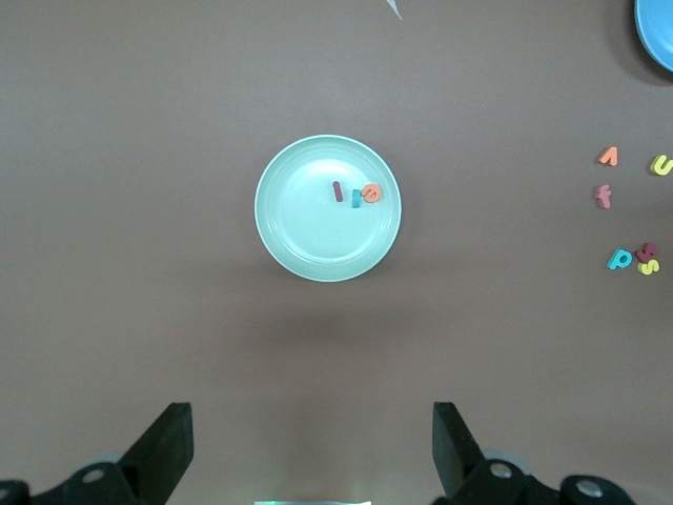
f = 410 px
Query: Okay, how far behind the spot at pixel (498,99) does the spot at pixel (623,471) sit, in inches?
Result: Looks like 4.6 in.
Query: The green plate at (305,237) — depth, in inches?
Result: Maybe 22.6 in.
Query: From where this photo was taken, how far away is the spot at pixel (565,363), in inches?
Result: Looks like 24.4 in.
